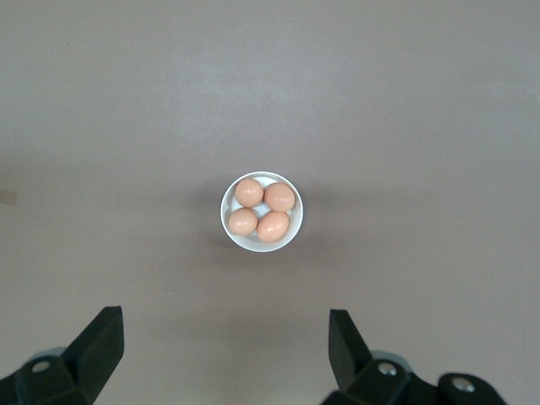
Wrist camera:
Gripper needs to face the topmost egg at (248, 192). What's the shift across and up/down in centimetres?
Right: 0.9cm and up: 1.5cm
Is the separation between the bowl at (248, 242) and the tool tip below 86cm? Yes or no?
Yes
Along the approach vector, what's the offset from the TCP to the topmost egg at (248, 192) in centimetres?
About 34.1cm
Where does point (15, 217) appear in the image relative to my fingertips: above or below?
Above
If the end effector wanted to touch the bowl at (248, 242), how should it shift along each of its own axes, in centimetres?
Right: 0.9cm, down: 6.3cm and forward: 36.0cm
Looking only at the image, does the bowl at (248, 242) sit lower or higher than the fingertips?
Higher
